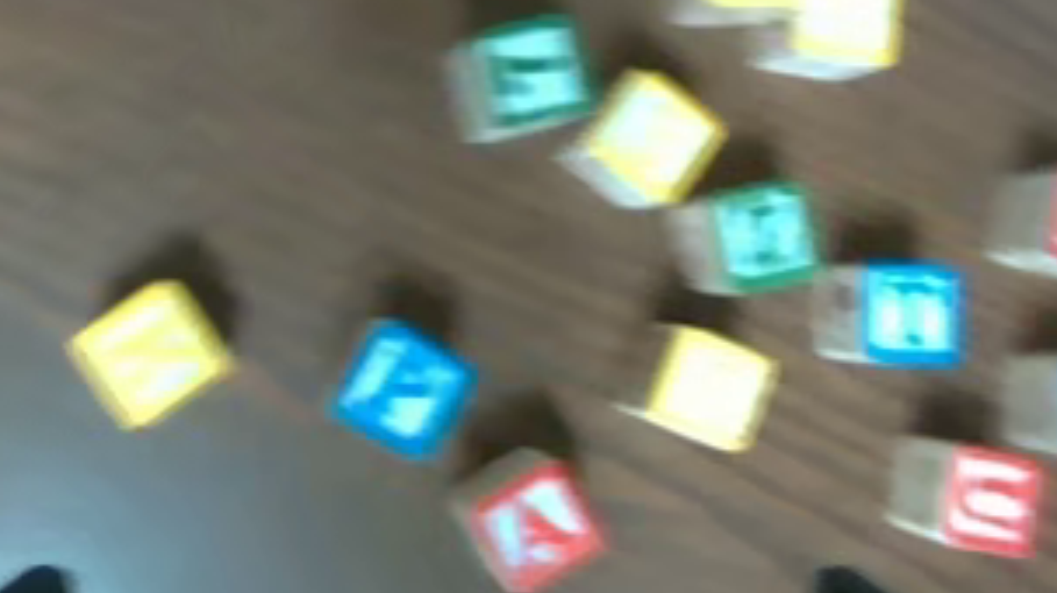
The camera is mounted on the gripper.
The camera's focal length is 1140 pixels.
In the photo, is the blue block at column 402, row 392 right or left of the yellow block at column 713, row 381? Left
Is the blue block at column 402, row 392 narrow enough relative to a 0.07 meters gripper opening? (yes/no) Yes
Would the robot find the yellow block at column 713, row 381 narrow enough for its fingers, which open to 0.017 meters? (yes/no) No
